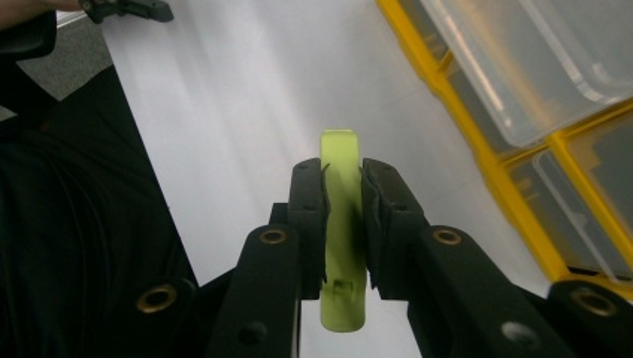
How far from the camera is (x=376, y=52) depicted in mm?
392

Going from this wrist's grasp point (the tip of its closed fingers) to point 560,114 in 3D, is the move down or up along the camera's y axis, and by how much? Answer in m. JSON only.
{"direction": "up", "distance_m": 0.053}

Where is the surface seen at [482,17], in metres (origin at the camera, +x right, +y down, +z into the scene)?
(0.137, -0.133, 0.264)

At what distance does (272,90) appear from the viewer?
390 mm

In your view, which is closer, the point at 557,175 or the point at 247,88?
the point at 557,175

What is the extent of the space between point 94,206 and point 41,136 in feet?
0.456

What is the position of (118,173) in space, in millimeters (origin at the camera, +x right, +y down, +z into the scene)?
(-260, -6, 426)

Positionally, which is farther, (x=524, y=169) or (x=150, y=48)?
(x=150, y=48)

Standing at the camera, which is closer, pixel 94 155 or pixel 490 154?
pixel 490 154

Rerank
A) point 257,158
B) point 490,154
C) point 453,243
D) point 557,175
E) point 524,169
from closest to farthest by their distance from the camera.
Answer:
point 453,243 → point 557,175 → point 524,169 → point 490,154 → point 257,158

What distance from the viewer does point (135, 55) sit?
40.8 centimetres

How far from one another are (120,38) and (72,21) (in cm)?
112.2

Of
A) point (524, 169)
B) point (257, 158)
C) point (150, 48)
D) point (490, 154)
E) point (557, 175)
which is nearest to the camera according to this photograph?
point (557, 175)

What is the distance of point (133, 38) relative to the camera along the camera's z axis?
412mm

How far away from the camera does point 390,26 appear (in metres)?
0.397

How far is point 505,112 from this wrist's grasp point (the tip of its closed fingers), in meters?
0.222

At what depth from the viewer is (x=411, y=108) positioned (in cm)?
37.7

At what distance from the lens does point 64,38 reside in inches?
47.45

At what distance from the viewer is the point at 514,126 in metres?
0.265

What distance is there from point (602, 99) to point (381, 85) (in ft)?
0.711

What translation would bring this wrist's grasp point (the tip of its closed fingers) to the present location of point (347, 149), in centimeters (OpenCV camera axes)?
(0.0, -1.5, -1.9)

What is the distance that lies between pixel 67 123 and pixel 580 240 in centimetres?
60.8

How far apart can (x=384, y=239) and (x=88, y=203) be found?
443 mm

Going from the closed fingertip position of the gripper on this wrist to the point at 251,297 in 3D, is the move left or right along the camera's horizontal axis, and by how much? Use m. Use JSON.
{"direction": "left", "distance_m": 0.020}

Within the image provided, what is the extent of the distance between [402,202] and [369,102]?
1.045 ft

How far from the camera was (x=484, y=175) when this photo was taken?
0.350 meters

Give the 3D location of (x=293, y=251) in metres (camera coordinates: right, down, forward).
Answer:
(-0.005, 0.015, 0.067)
